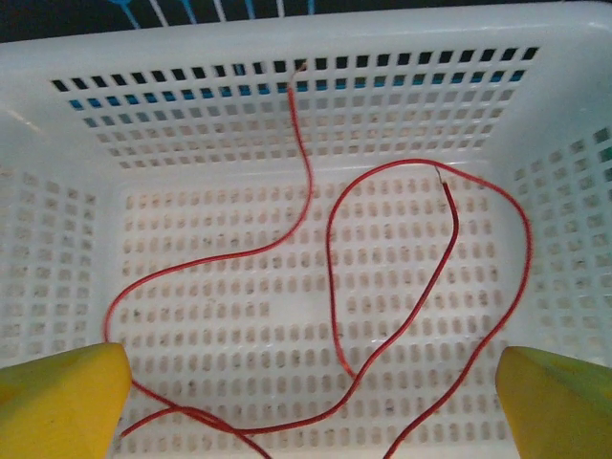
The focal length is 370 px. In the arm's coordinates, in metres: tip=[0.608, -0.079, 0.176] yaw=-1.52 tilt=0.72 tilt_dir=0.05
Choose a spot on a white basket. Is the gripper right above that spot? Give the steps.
White basket: at (177, 169)
Where the gripper would land: (313, 339)
Error right in the picture ≈ -0.095 m
Error up in the picture ≈ 0.114 m
Picture right, in the arm's axes = (cos(yaw), sin(yaw)) = (cos(-1.52), sin(-1.52)) = (0.051, -0.999)
Picture up, in the arm's axes = (-sin(yaw), cos(yaw)) = (0.999, 0.051)
Move = error right × picture right + error up × picture up = -0.095 × (0.051, -0.999) + 0.114 × (0.999, 0.051) = (0.109, 0.101) m
Goal = tip + move = (0.608, -0.079) + (0.109, 0.101) = (0.717, 0.022) m
Length of the move = √(0.109² + 0.101²) = 0.149 m
Lined up (within 0.02 m)? 0.149 ≥ 0.02, so no
